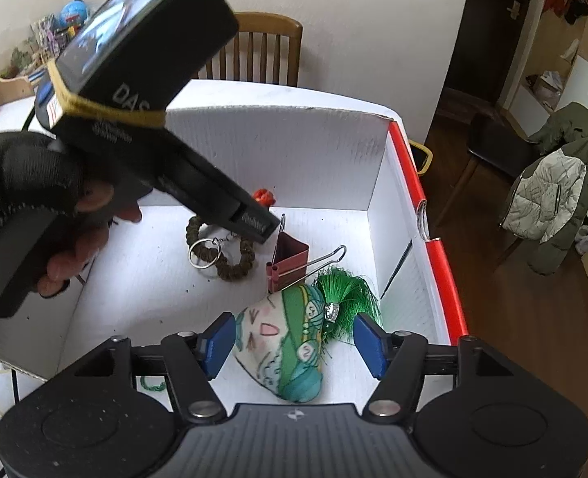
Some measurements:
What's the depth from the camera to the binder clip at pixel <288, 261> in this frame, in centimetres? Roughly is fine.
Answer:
20
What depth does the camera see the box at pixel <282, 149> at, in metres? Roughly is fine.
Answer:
0.25
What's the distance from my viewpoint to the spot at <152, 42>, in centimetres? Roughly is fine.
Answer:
8
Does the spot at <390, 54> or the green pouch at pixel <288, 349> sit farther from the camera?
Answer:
spot at <390, 54>
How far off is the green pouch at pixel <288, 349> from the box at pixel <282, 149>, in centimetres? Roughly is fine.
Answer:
16
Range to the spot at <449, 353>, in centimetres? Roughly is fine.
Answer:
8
